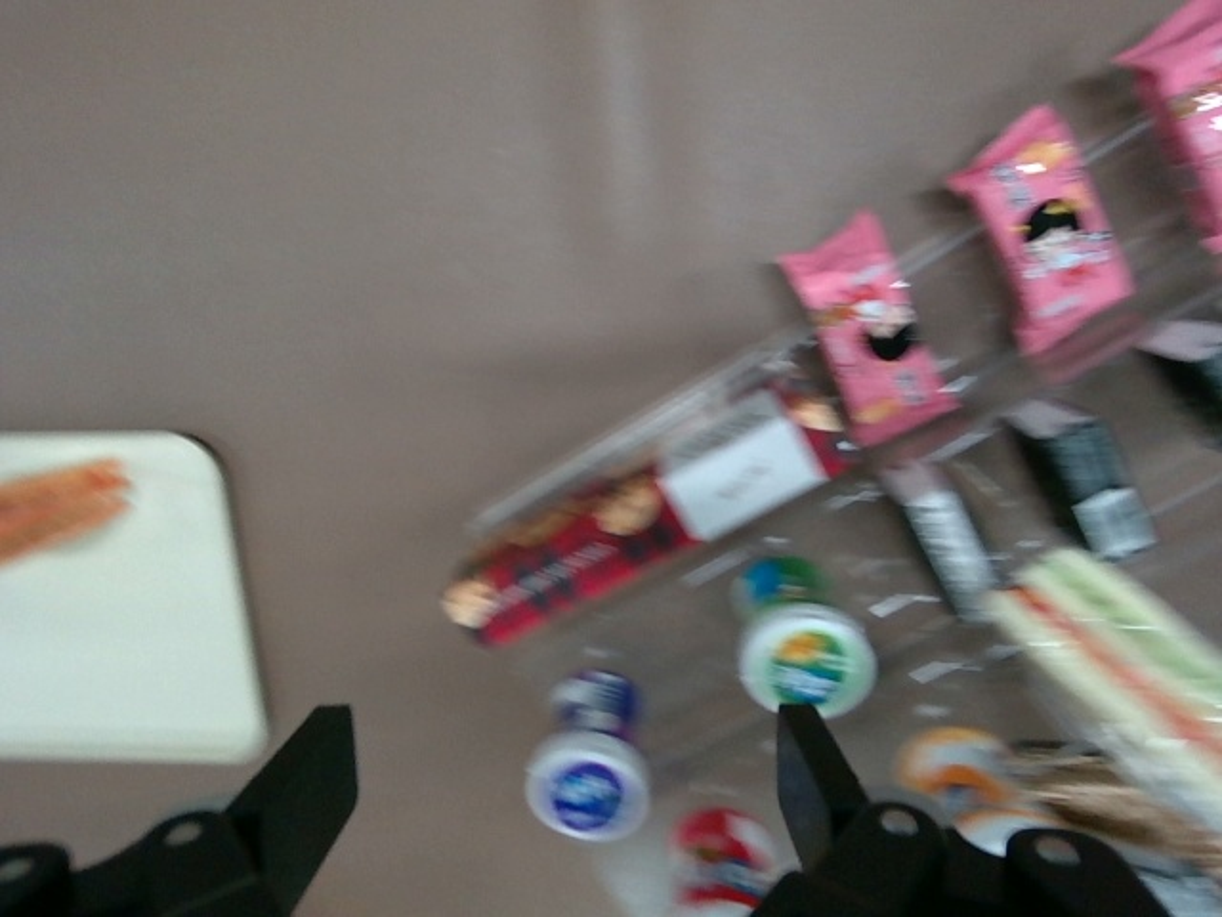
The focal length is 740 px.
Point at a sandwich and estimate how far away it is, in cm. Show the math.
Pixel: (1127, 669)
Endpoints: (1091, 723), (1185, 623)
Size in pixels = √((1185 − 1091)² + (723 − 623)²) = 137 px
Physical size ≈ 5.8 cm
Depth = focal length × physical size / size in pixels = 740 × 5.8 / 137 = 31.3 cm
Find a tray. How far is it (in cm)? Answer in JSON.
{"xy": [115, 631], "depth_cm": 56.7}
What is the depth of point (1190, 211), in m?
0.44
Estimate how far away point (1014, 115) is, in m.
0.44
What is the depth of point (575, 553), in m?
0.41
